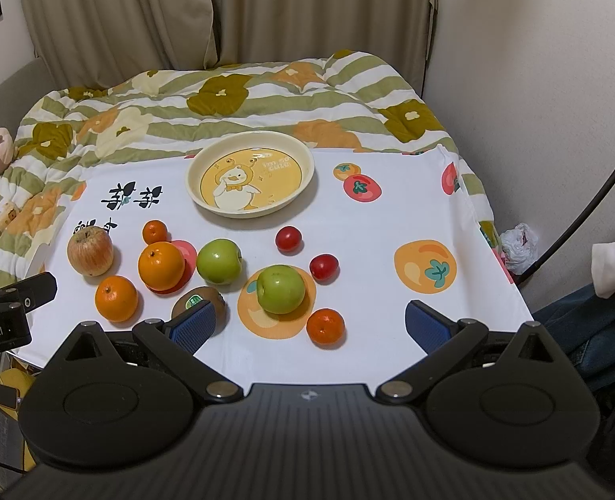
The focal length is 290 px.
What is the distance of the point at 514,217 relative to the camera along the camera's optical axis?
0.777m

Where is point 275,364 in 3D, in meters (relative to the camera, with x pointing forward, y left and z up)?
(0.291, 0.033, -0.119)

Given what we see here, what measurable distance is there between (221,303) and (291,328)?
3.15 inches

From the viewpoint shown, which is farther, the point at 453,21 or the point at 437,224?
the point at 453,21

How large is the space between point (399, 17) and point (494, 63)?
60.4 cm

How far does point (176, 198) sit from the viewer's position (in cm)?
43.0

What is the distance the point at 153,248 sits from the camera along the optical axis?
316 millimetres

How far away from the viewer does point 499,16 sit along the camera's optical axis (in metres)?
0.580

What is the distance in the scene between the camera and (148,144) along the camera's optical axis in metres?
0.818

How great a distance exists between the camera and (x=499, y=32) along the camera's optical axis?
24.36 inches

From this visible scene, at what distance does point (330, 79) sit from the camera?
41.86 inches

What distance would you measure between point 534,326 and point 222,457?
0.093 m

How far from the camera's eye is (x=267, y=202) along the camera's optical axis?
415 millimetres

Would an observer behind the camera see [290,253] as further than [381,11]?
No

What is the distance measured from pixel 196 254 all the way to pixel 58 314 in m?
0.236

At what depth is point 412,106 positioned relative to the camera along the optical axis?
0.882m

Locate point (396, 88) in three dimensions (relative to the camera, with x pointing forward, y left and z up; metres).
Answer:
(0.939, -0.329, 0.589)

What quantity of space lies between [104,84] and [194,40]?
2.163 feet

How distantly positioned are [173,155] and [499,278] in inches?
34.43

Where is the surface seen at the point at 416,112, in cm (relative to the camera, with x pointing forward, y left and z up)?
(85.8, -36.0, 45.0)

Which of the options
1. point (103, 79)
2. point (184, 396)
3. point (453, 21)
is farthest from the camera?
point (103, 79)

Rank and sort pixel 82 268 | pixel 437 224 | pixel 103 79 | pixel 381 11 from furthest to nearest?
pixel 103 79, pixel 381 11, pixel 437 224, pixel 82 268

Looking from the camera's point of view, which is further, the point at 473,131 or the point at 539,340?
the point at 473,131
